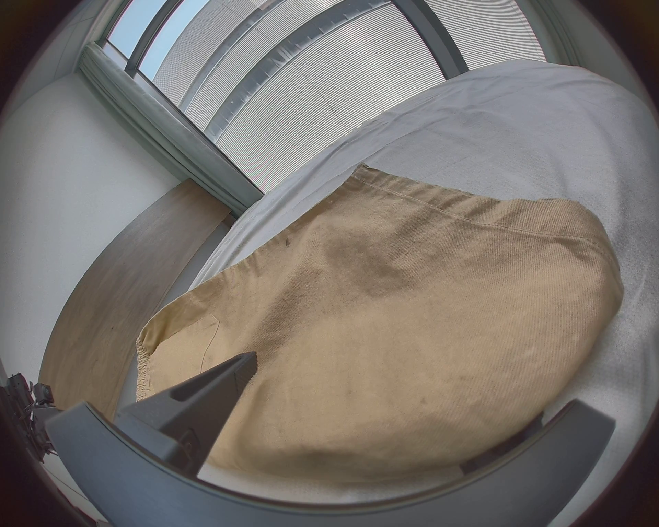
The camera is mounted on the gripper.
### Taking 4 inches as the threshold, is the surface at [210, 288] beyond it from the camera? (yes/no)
yes

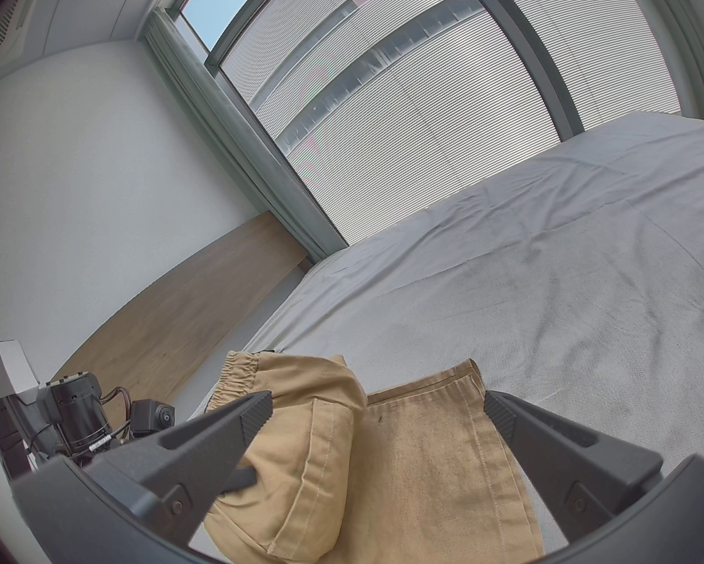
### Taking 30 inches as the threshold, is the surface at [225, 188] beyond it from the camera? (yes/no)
yes

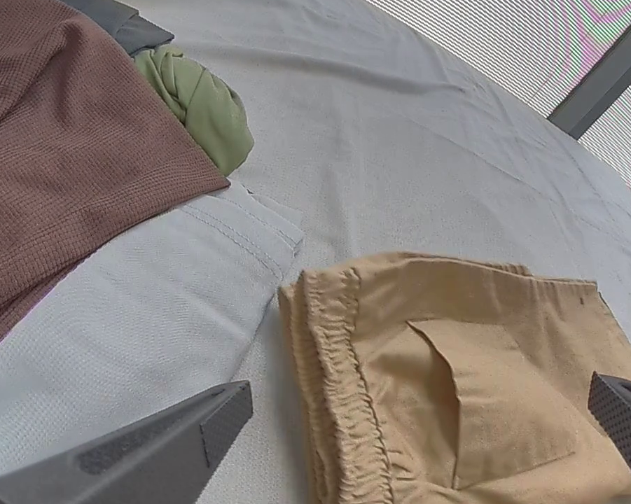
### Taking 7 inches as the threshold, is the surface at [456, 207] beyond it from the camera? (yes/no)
yes

